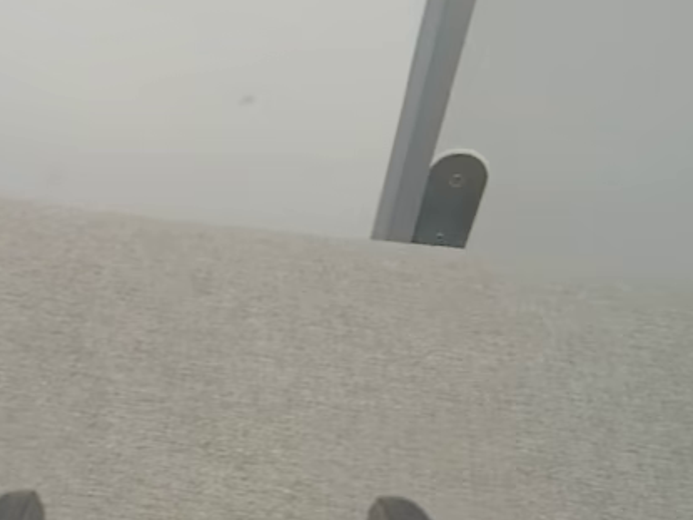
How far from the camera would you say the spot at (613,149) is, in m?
From the lens, the spot at (613,149) is about 0.692 m away.
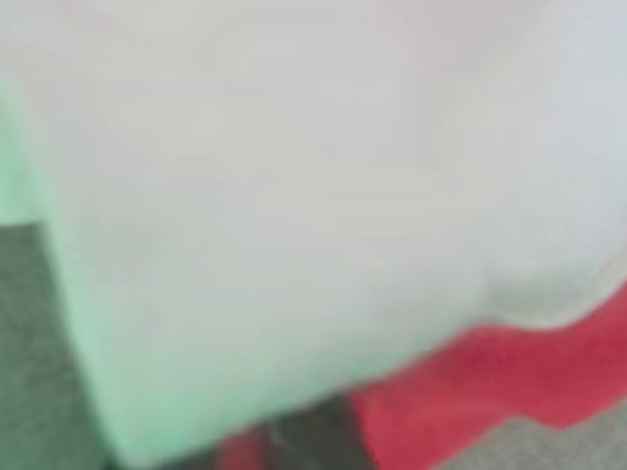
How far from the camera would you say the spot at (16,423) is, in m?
From the lens, the spot at (16,423) is about 0.084 m away.
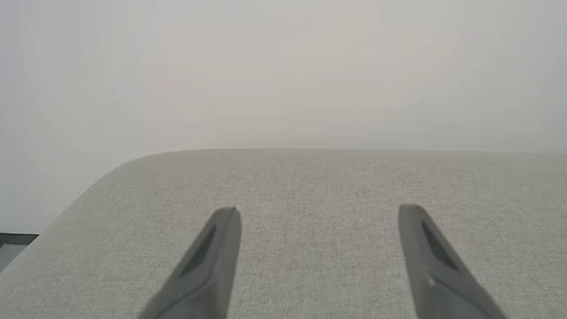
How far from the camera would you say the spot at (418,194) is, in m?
From the lens, the spot at (418,194) is about 0.394 m away.
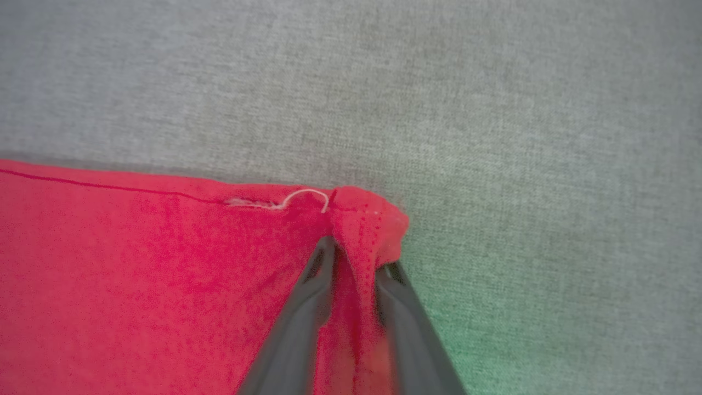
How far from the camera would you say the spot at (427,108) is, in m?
From the lens, the spot at (427,108) is about 0.112 m away.
